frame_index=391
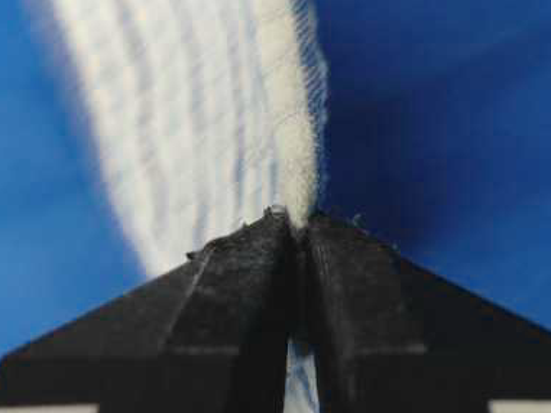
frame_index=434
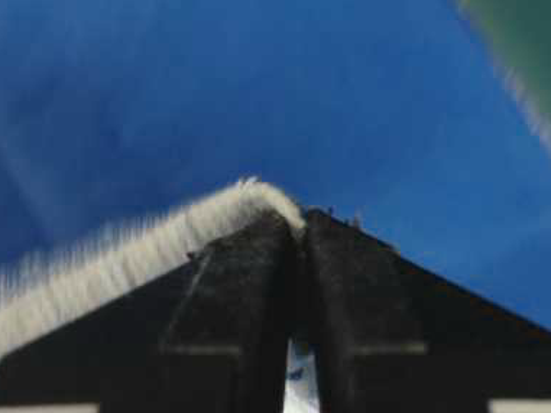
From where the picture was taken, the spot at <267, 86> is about 0.336 meters away.
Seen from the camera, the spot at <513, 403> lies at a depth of 0.078 meters.
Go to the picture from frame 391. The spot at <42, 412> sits 0.079 meters from the camera.
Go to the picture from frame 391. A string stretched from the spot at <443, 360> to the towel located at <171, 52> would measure 0.228 meters.
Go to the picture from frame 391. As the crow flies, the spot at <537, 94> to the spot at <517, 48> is 0.017 meters.
